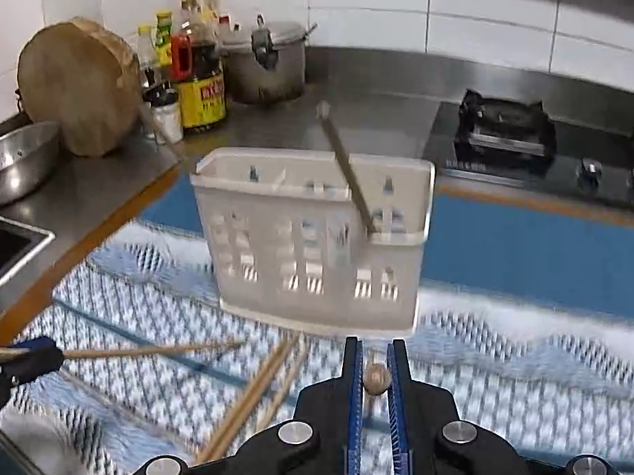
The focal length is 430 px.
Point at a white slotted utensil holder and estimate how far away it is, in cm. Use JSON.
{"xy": [295, 259], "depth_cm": 33.8}
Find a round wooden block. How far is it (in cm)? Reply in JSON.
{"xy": [78, 74], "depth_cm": 65.0}
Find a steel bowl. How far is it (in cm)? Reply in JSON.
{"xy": [16, 163], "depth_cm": 57.7}
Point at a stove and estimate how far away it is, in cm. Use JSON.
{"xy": [482, 138], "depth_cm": 80.3}
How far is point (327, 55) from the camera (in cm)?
107.4
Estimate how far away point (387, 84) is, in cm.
108.1
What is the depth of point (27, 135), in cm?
70.9
